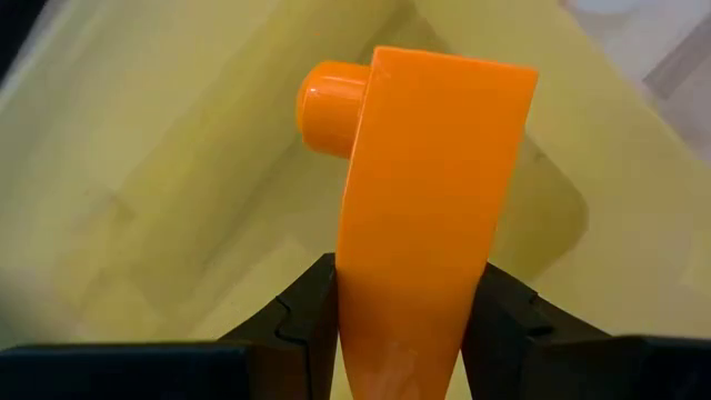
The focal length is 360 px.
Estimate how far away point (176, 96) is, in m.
0.167
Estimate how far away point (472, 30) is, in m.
0.147
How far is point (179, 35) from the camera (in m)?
0.162
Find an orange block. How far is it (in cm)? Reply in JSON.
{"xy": [433, 128], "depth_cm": 8.1}
